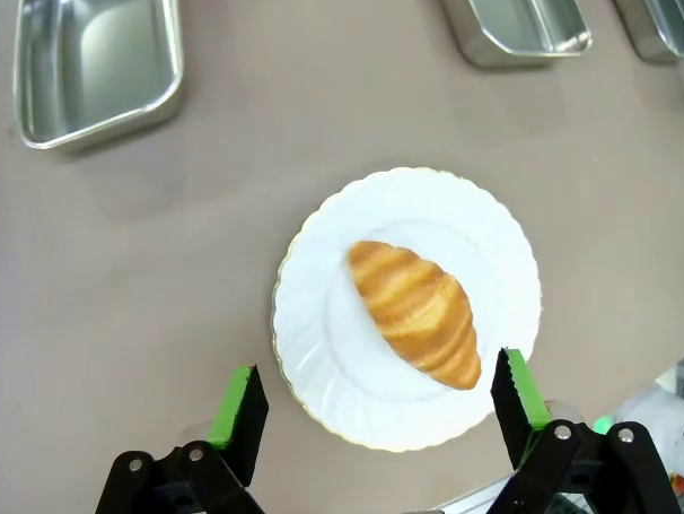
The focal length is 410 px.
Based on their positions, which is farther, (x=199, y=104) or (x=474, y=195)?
(x=474, y=195)

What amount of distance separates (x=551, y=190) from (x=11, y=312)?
48.4cm

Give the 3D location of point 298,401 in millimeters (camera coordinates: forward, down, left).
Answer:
(306, 113, 34)

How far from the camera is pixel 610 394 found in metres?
0.373

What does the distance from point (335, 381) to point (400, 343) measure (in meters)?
0.059

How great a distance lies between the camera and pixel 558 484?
0.073 meters

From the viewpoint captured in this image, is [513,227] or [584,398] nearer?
[513,227]

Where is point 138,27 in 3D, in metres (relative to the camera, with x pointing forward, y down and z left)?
(0.265, -0.184, 0.164)

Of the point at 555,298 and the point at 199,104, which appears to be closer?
the point at 199,104

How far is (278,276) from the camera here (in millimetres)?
287

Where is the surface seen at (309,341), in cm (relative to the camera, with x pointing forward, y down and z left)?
(29.5, 6.2, 2.4)

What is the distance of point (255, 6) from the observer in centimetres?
28.3

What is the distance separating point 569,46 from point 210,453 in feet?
1.332

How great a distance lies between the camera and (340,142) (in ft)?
0.992

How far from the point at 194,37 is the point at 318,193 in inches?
6.36

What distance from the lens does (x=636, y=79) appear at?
0.362 metres

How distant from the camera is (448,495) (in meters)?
0.339

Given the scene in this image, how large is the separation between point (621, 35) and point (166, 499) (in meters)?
0.571

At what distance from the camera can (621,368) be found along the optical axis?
374 millimetres

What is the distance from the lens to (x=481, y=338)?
12.69 inches

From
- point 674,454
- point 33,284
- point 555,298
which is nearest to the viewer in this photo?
point 33,284

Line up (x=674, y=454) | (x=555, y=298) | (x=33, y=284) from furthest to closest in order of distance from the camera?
(x=674, y=454) → (x=555, y=298) → (x=33, y=284)

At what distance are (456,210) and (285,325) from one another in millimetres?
157
